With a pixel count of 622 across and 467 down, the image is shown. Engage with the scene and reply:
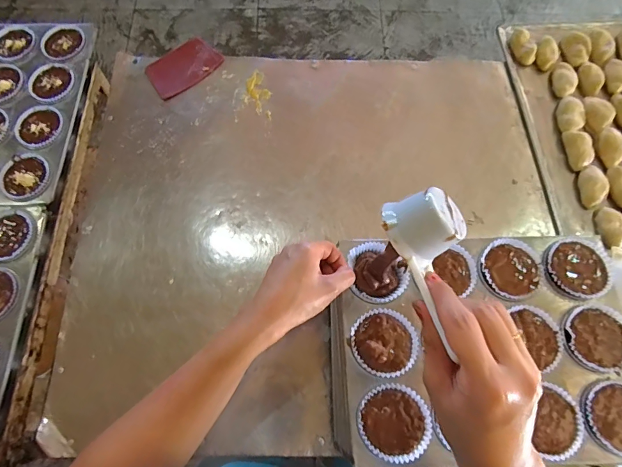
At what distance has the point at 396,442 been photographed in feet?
1.26

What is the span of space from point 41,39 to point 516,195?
815 millimetres

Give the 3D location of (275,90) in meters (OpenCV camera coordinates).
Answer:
(-0.061, -0.241, 0.641)

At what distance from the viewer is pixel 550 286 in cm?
45.4

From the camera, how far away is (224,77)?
0.64 metres

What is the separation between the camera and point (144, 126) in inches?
23.36

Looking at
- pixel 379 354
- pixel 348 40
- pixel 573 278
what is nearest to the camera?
pixel 379 354

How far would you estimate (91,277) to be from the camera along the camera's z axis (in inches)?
19.87

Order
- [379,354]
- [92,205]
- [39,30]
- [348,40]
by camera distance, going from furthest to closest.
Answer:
1. [348,40]
2. [39,30]
3. [92,205]
4. [379,354]

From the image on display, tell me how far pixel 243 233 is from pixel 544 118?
0.53m

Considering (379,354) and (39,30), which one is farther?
(39,30)

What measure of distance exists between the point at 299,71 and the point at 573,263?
491 millimetres

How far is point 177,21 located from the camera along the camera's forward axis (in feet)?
6.10

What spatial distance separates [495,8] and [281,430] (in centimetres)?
231.8

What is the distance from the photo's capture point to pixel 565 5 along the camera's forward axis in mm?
2106

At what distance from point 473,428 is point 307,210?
0.38 m

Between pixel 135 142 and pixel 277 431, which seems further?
pixel 135 142

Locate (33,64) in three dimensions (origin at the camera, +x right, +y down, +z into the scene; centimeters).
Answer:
(-46.1, -28.0, 60.4)

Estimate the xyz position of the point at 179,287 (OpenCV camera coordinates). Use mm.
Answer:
(-180, 74, 507)

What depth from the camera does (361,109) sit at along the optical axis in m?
0.64

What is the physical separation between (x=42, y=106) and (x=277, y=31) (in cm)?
153.0

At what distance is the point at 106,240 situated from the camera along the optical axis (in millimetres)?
523
